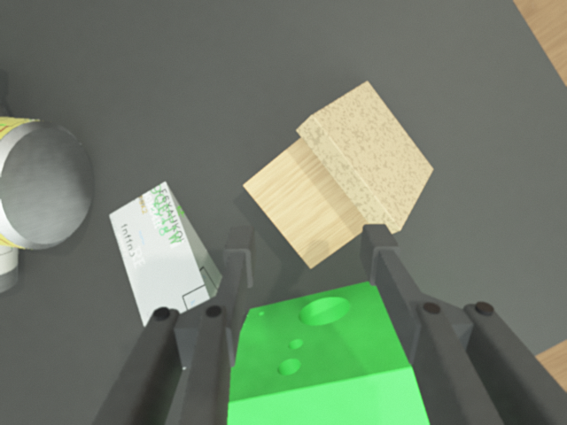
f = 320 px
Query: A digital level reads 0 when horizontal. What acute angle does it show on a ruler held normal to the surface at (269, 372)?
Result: 0°
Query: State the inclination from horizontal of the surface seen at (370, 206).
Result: 36°
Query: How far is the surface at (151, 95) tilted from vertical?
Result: 90°
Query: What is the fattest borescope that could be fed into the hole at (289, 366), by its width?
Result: 0.013 metres
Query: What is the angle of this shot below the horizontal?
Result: 78°
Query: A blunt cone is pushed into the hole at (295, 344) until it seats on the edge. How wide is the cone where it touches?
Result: 0.009 metres
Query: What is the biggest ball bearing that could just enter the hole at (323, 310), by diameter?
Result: 0.037 metres
